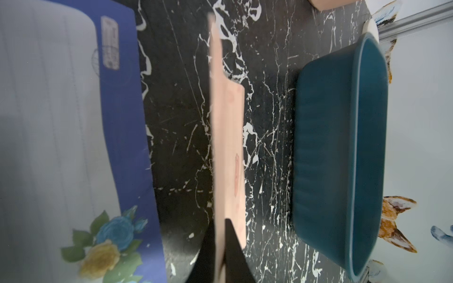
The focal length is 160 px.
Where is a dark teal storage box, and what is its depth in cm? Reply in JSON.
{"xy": [340, 116], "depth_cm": 15.1}
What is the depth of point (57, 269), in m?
0.071
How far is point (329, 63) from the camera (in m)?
0.160
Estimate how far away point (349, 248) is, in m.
0.145
